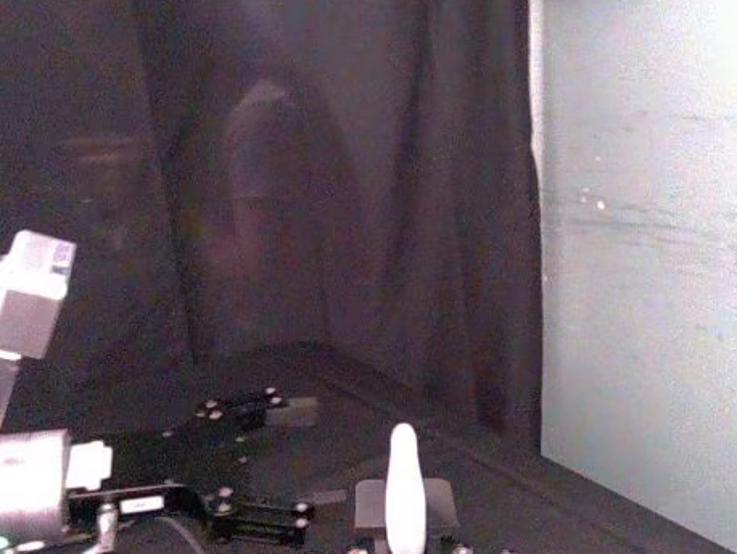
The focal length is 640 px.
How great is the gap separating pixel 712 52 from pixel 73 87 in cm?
70.3

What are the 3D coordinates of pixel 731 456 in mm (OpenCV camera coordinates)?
(429, 213, 755)

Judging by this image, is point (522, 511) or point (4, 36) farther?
point (4, 36)

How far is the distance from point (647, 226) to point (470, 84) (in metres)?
0.293

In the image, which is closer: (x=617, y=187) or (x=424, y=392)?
(x=617, y=187)

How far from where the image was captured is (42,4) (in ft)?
2.162

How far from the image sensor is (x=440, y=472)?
1.855 feet

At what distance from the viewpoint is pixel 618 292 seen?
0.835 meters

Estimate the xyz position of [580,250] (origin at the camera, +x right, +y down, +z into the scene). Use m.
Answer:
(0.290, -0.037, 0.872)

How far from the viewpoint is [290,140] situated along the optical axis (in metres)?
0.820

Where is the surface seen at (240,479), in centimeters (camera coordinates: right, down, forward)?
(-7.4, 11.7, 36.9)

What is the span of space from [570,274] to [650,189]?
0.171m

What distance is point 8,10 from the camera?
648 millimetres

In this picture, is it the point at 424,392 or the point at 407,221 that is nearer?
the point at 407,221

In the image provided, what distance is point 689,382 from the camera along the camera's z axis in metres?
0.780

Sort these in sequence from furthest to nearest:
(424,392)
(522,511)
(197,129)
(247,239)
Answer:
(424,392) > (247,239) > (197,129) > (522,511)

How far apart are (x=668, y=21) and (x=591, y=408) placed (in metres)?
0.516

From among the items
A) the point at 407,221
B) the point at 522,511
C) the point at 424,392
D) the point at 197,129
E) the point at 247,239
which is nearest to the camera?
the point at 522,511

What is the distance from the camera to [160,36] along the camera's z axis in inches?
28.34

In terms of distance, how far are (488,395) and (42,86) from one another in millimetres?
712

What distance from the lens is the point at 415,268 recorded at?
36.03 inches

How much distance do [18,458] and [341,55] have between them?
628 mm

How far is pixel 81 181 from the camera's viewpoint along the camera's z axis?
2.386 feet
